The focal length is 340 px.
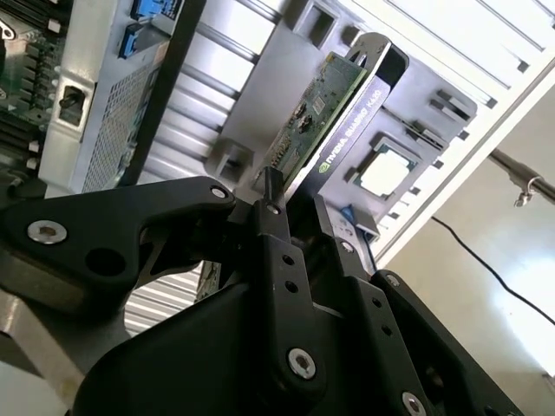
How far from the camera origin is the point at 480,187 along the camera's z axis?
140.0 cm

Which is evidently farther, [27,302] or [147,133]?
[147,133]

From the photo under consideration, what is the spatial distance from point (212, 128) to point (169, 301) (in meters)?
0.267

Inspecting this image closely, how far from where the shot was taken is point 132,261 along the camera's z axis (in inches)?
2.71

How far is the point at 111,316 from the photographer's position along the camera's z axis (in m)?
0.067

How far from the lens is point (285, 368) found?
0.059 m

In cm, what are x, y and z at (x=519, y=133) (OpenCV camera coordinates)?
(91.2, -27.9, 127.3)

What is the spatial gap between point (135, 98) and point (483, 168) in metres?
1.441

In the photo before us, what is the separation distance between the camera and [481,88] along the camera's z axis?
343 millimetres

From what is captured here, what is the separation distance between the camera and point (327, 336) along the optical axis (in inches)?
3.17

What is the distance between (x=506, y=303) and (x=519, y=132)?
1.016 m

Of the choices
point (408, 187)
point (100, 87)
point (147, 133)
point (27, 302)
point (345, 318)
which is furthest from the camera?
point (408, 187)

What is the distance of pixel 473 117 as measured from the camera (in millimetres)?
328

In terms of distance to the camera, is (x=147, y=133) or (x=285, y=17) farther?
(x=147, y=133)

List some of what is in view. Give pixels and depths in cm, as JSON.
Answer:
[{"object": "gpu", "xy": [320, 115], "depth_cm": 14.0}]

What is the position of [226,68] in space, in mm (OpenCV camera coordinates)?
(-47, -132, 324)

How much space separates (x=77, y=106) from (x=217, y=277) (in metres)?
0.125

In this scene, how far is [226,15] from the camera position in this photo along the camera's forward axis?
0.300m
